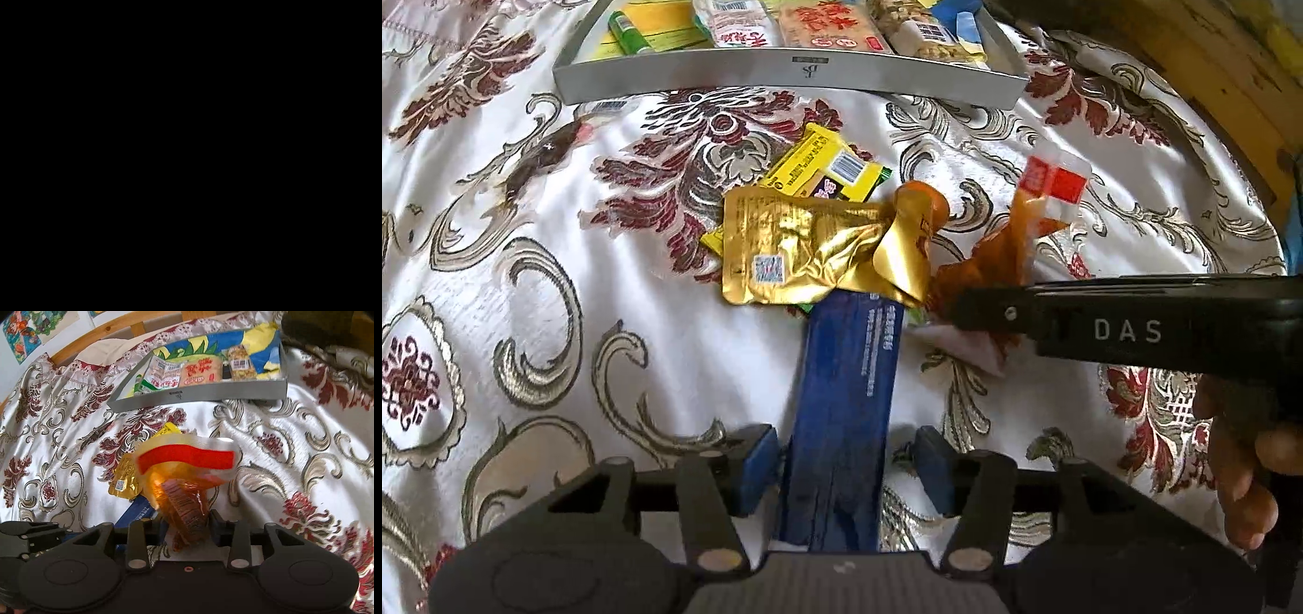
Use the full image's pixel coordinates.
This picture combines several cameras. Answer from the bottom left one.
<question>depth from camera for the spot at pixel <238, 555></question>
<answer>Approx. 6.2 centimetres.</answer>
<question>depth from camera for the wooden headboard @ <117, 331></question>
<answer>Approx. 45.3 centimetres.</answer>
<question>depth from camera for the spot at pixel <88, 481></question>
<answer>Approx. 24.0 centimetres.</answer>
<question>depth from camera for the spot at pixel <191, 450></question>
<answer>Approx. 10.5 centimetres.</answer>
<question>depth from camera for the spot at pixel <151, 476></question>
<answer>Approx. 11.3 centimetres.</answer>
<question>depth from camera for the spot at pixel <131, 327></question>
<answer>Approx. 44.8 centimetres.</answer>
